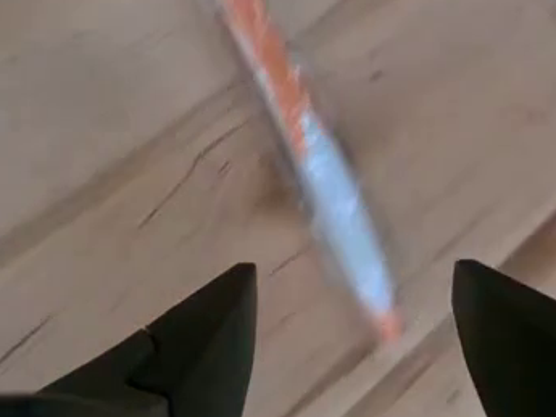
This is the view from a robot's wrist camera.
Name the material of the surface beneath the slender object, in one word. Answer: Wood
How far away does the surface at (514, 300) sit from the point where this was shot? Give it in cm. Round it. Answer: From where the picture was taken, the surface at (514, 300) is about 8cm away.
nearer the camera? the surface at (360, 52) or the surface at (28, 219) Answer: Of the surface at (360, 52) and the surface at (28, 219), the camera is closer to the surface at (28, 219).
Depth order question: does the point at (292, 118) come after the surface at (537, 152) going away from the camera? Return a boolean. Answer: false
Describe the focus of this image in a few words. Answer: Blurry, especially the central object
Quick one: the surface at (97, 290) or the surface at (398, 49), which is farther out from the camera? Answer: When the surface at (398, 49) and the surface at (97, 290) are compared by camera distance, the farther is the surface at (398, 49).
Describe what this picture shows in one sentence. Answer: A blurry, slender orange and bluish-white object, apparently in clear wrapping, is seen over a wooden surface, with two black gripper fingers at the bottom of the view.
